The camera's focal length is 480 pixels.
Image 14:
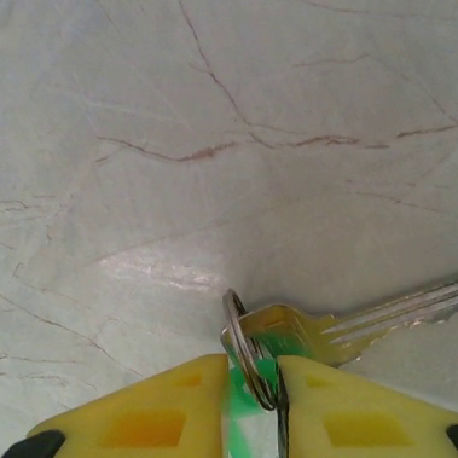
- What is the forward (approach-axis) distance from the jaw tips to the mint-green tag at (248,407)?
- 6 mm in the pointing direction.
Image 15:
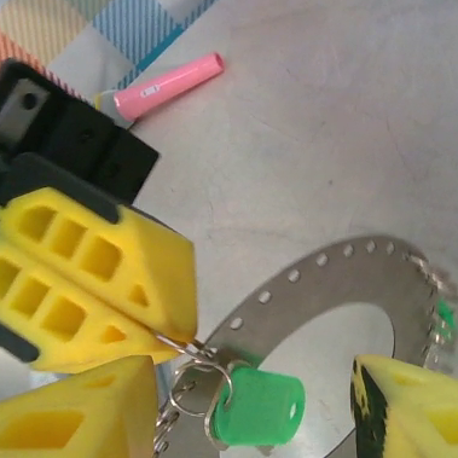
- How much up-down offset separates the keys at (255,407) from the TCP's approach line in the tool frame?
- Jog 47 mm down.
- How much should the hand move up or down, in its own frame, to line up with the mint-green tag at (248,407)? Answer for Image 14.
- Nudge it 15 mm down.
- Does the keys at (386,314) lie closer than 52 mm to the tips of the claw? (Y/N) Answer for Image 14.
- Y.
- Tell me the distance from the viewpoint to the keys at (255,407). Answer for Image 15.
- Maybe 144 mm.
